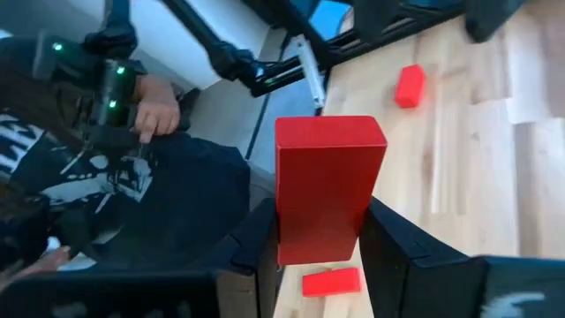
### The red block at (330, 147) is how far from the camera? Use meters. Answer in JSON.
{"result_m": 0.075}

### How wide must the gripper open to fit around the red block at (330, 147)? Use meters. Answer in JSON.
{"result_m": 0.028}

